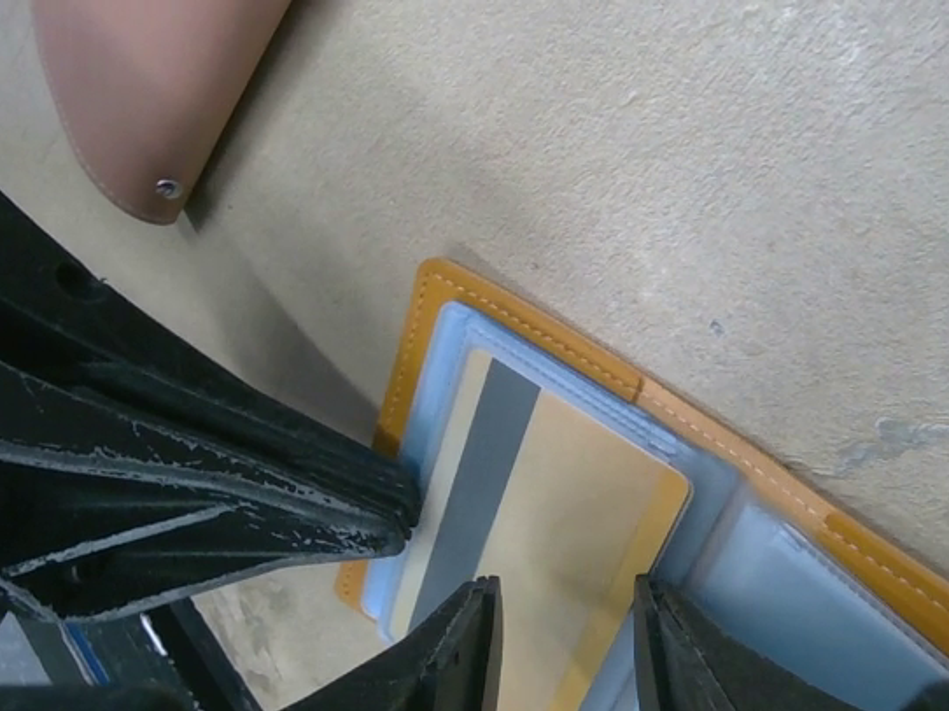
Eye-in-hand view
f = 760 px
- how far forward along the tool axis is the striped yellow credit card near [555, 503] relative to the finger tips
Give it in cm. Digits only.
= 2.6
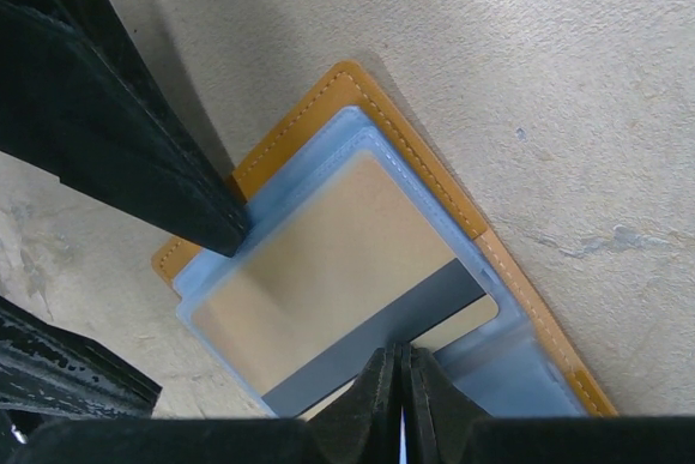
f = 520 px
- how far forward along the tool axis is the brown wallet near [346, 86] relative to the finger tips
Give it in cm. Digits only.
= 4.8
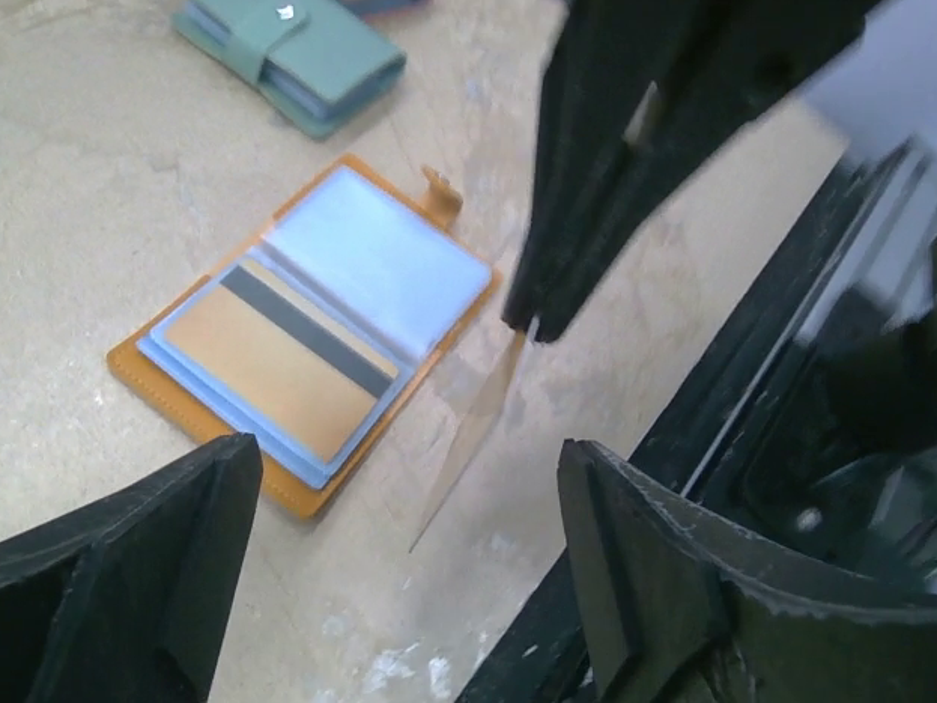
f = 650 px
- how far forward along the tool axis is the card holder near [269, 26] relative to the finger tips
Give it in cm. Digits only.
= 25.6
